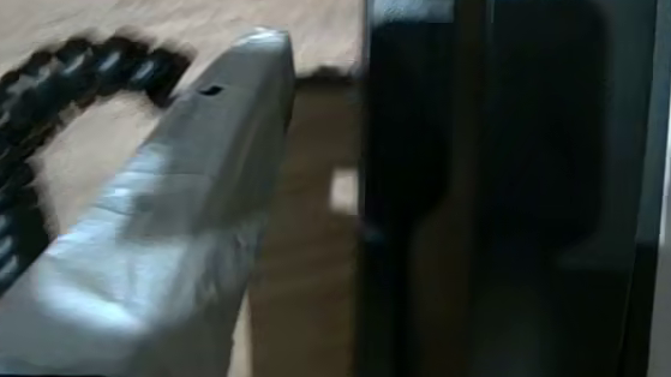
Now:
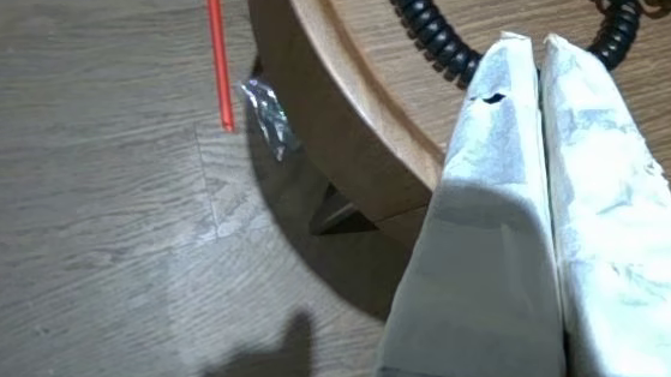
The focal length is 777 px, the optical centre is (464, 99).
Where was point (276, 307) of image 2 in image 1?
out of view
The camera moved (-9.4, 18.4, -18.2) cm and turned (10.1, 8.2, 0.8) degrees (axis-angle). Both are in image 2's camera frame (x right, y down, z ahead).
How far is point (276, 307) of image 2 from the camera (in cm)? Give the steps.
In image 1: out of view, so can't triangulate
Depth by eye ≈ 85.9 cm
